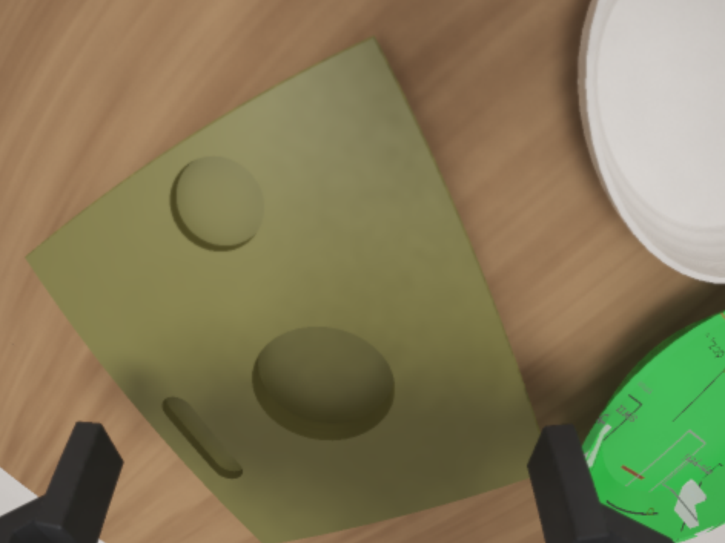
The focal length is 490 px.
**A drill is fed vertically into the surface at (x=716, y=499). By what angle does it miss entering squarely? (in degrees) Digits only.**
50

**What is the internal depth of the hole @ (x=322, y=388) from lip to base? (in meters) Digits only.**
0.007

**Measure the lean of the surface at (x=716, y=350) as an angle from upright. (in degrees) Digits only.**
90

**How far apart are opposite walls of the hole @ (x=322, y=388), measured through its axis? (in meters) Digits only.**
0.038

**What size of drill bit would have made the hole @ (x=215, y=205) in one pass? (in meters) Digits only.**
0.022

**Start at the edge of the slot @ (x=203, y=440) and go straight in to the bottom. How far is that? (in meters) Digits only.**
0.003

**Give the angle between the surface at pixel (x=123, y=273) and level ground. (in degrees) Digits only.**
0

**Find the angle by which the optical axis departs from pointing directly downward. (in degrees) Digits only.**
24

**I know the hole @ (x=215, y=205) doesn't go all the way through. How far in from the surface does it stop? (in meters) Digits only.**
0.004

